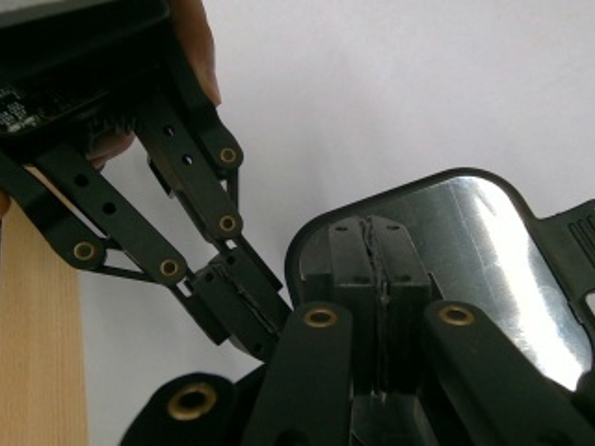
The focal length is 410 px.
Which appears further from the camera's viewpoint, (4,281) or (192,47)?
(4,281)

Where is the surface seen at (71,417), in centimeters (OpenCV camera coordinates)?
(-10.8, 9.3, 20.2)

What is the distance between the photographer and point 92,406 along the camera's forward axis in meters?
0.202

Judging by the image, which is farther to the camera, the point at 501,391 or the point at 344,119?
the point at 344,119

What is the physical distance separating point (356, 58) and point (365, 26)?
2.8 cm

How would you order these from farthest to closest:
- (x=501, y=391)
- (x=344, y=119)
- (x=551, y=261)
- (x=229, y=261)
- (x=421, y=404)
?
(x=344, y=119) > (x=229, y=261) > (x=551, y=261) > (x=421, y=404) > (x=501, y=391)

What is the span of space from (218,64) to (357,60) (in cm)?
9.4

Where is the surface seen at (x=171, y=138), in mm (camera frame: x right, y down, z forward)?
(-38, -26, 127)

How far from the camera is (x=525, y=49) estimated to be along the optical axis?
237mm

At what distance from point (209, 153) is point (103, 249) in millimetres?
42

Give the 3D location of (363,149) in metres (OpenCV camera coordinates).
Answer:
(0.038, -0.042, 0.231)

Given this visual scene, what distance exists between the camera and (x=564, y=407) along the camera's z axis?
1.88 inches

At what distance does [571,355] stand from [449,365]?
63mm

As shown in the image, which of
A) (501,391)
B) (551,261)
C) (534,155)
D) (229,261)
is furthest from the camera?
(534,155)

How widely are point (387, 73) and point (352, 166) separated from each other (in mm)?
70

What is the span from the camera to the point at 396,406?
79 mm

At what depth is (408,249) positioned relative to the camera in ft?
0.284

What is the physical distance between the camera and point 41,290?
0.234 m

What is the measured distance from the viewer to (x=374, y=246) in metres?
0.091

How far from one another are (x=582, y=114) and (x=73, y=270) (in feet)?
0.979

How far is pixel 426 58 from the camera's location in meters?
0.248

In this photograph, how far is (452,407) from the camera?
0.200ft

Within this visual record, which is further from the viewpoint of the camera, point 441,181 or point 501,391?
point 441,181
